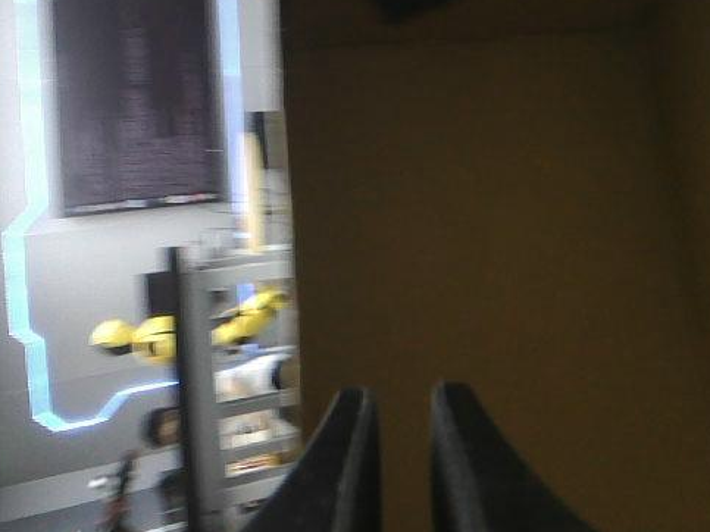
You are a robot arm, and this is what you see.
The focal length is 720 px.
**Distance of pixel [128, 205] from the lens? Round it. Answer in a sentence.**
The camera sees pixel [128, 205] at a depth of 15 feet.

